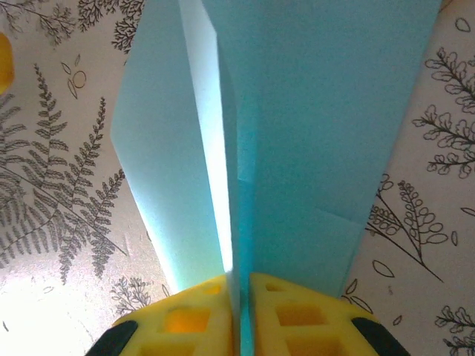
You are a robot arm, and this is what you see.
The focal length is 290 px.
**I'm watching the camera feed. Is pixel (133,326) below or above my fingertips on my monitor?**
Pixel (133,326) appears below the fingertips in the picture.

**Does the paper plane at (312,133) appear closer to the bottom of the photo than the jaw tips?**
No.

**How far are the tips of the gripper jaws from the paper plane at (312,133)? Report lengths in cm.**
My estimate: 5.3 cm.

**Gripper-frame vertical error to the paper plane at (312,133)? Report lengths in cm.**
Go 4.7 cm up.

